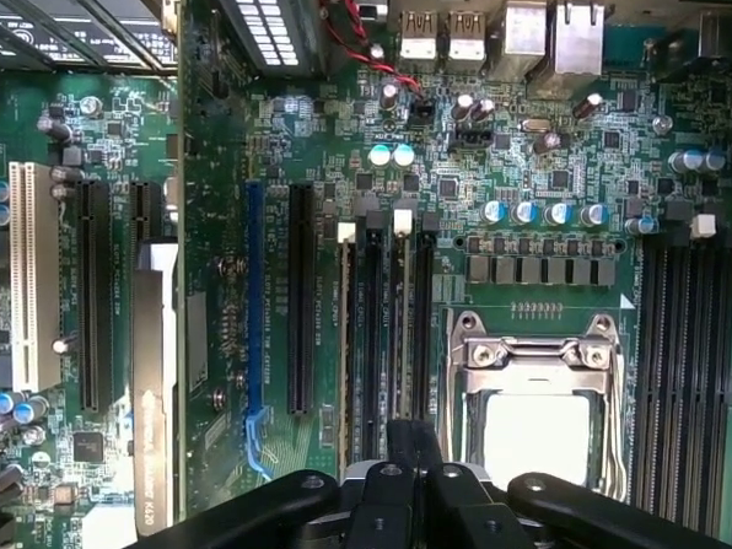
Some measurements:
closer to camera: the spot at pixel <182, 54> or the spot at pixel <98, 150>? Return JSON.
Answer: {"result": "spot at pixel <182, 54>"}
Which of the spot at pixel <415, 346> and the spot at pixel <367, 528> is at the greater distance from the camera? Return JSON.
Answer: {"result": "spot at pixel <415, 346>"}
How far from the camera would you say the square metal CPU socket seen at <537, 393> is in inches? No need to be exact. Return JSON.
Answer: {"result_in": 8}
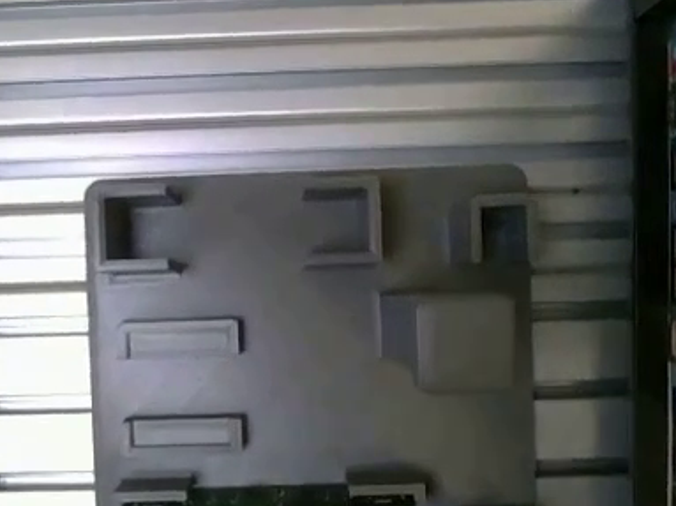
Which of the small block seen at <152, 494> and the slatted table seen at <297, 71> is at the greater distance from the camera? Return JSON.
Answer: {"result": "slatted table"}
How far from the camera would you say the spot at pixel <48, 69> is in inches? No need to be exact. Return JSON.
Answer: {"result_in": 14}
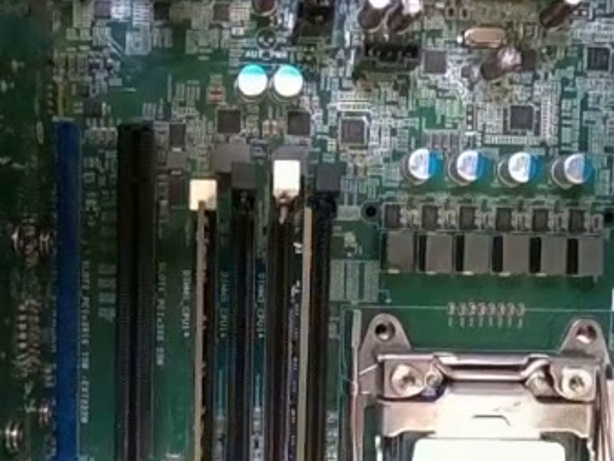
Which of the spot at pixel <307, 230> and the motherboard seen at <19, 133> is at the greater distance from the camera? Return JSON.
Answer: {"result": "spot at pixel <307, 230>"}
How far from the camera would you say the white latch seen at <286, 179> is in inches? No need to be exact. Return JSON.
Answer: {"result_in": 7}
